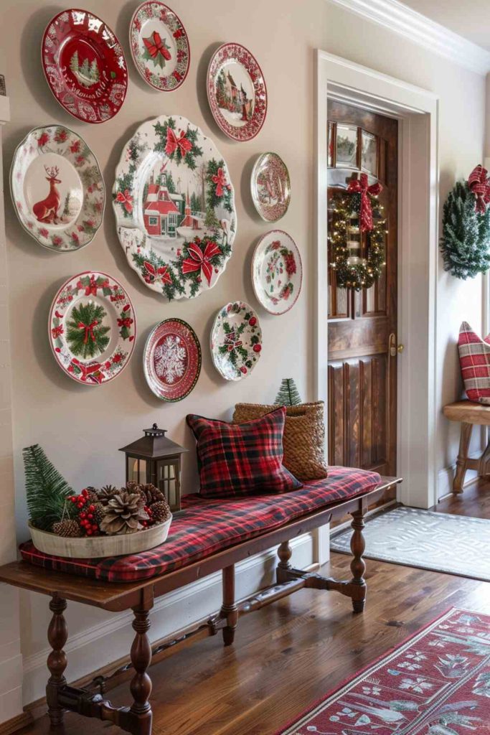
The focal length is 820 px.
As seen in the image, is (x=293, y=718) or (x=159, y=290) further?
(x=159, y=290)

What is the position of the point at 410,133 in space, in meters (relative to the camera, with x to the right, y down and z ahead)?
(0.94, -1.34, 4.68)

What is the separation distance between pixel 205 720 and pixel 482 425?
11.8 feet

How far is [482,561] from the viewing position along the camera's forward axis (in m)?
3.80

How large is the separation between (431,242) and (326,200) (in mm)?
1175

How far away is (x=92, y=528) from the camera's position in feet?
7.27

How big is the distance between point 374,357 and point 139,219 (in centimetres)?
217

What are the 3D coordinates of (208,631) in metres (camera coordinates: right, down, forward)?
(-0.13, 0.93, 2.90)

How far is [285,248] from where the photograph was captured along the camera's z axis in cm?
350

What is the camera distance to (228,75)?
3156 millimetres

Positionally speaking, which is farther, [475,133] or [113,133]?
[475,133]

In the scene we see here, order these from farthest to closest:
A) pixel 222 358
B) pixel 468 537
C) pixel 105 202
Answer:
pixel 468 537, pixel 222 358, pixel 105 202

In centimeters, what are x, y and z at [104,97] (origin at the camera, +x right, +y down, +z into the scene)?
(-45, -86, 262)

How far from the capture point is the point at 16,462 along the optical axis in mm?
2424

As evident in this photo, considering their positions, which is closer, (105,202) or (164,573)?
(164,573)

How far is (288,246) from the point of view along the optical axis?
3.52 meters

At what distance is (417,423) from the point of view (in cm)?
482

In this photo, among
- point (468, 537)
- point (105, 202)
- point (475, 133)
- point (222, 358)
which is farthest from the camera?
point (475, 133)

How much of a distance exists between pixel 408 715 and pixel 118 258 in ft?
5.56

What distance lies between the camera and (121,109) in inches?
108

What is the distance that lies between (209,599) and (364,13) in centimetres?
281

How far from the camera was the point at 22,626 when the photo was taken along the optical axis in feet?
8.07

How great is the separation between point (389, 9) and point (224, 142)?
1.47 m
